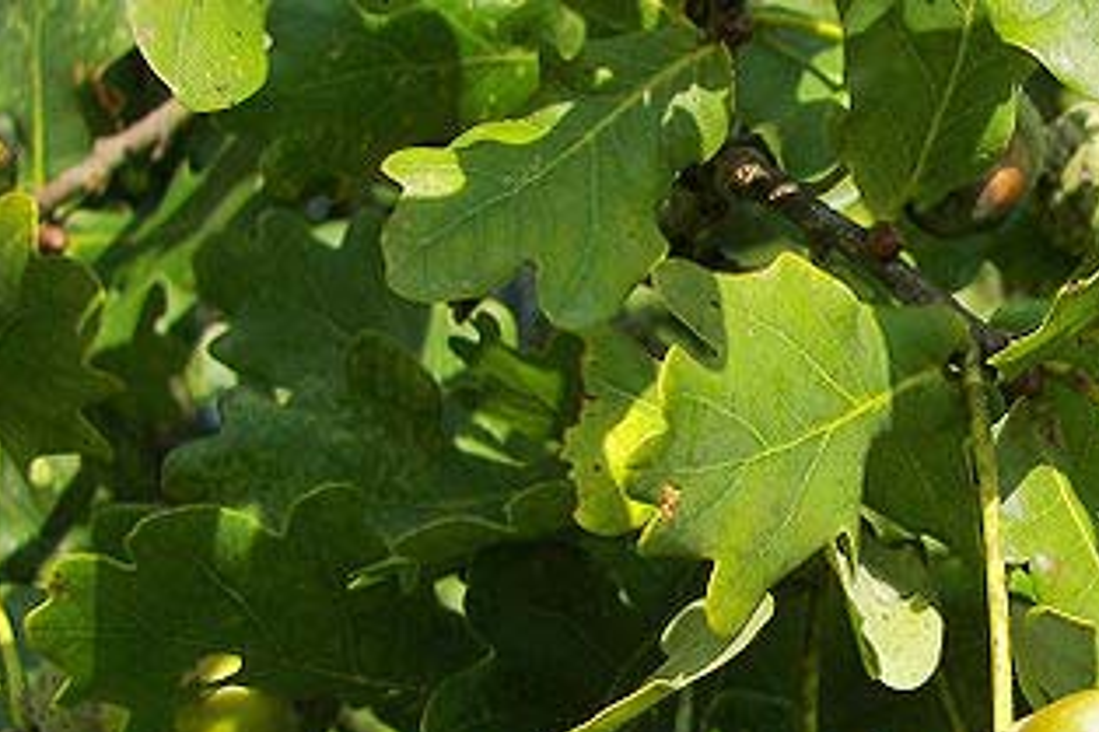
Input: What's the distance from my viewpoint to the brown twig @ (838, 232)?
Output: 33.0 centimeters
